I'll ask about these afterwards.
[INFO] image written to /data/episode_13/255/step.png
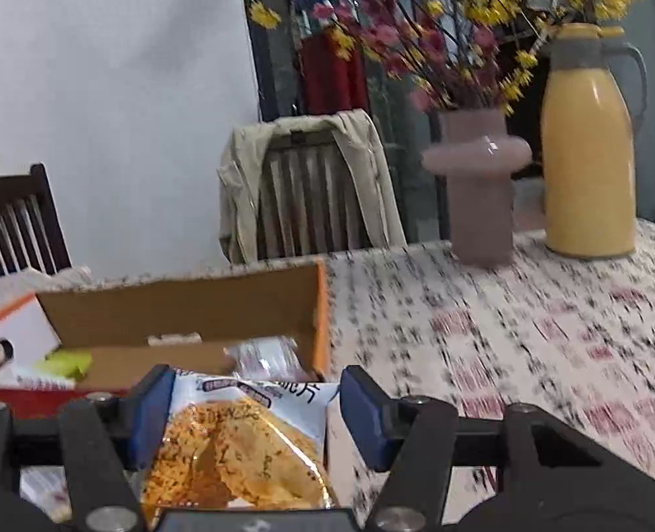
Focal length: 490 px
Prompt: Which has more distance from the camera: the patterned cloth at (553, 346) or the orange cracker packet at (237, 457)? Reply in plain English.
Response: I'd go with the patterned cloth.

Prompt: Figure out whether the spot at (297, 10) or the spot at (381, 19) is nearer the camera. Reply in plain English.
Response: Should be the spot at (381, 19).

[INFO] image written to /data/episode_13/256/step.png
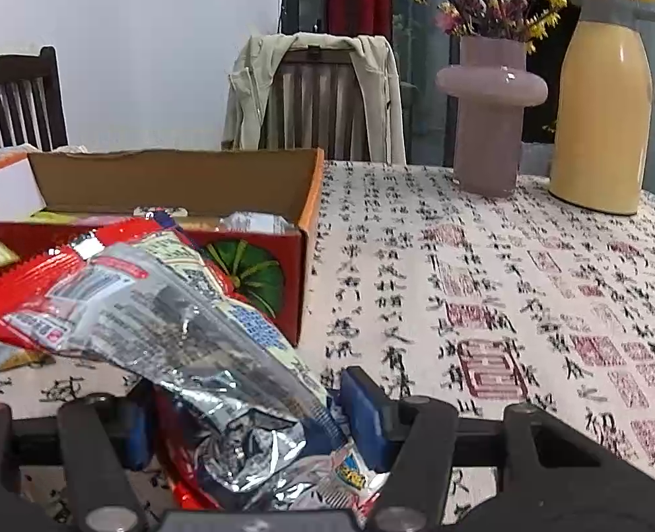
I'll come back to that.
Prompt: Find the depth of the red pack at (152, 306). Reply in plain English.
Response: About 12.0 cm from the camera.

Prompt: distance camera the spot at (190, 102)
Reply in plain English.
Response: Roughly 187.5 cm from the viewpoint.

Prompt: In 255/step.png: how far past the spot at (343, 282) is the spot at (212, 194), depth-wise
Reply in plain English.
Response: Depth difference is 136.1 cm.

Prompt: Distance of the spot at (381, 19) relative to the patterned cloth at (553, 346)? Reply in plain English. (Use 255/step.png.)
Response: Best guess: 44.6 cm.

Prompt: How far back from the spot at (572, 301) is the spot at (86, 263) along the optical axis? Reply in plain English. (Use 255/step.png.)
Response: It's 100.8 cm deeper.

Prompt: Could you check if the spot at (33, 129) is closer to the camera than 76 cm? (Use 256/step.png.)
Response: no

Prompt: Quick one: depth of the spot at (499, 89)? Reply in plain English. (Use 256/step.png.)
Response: The camera is 54.7 cm from the spot at (499, 89).

